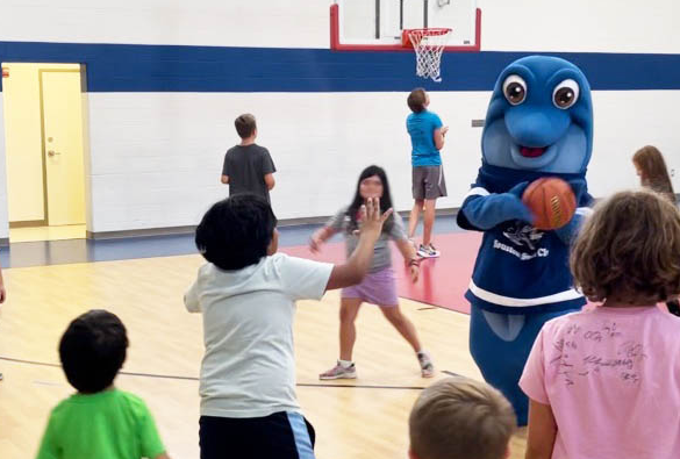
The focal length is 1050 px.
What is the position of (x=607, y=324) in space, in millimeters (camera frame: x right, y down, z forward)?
(586, 209, 2276)

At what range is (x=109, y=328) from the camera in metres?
2.95

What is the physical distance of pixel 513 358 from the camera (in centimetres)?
538

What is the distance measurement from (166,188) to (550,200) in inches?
385

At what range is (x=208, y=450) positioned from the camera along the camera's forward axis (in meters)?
3.19

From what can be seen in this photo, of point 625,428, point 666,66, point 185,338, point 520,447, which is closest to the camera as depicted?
point 625,428

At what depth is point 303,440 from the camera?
3173 mm

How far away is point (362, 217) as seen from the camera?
3.29 m

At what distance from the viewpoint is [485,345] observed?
551 cm

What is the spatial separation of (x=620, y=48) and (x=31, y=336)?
12115 mm

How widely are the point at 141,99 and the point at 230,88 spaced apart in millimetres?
1237

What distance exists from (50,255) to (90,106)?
2116mm

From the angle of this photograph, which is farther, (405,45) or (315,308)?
(405,45)

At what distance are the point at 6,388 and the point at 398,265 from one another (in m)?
5.25

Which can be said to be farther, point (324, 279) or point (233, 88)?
point (233, 88)

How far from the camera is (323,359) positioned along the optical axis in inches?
288

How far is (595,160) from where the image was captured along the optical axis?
17279 mm

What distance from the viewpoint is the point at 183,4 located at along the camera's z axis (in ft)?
46.0

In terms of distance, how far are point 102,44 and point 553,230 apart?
31.3 feet

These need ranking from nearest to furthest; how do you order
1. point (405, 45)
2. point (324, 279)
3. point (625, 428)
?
point (625, 428), point (324, 279), point (405, 45)

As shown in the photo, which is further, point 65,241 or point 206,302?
point 65,241

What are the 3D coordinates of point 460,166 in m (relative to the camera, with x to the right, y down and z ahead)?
(1.86, -0.97, 16.16)

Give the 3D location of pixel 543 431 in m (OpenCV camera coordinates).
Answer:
(0.47, 0.47, 2.39)
